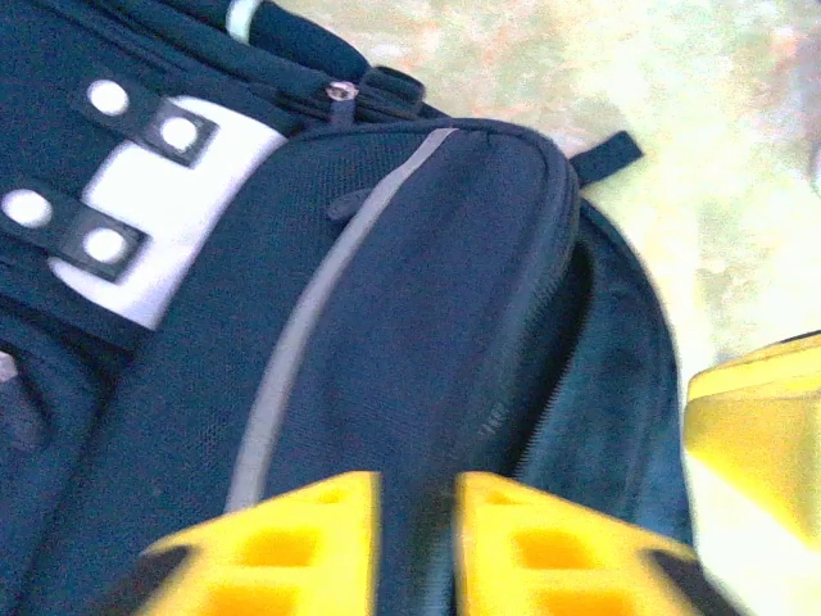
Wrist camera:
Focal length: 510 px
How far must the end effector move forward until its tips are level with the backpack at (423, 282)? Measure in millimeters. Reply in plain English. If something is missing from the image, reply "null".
Looks like 35 millimeters.

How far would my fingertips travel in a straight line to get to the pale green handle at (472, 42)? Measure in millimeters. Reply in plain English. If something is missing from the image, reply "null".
null

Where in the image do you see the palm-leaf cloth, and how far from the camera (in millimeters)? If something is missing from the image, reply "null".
null

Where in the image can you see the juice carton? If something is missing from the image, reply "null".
null

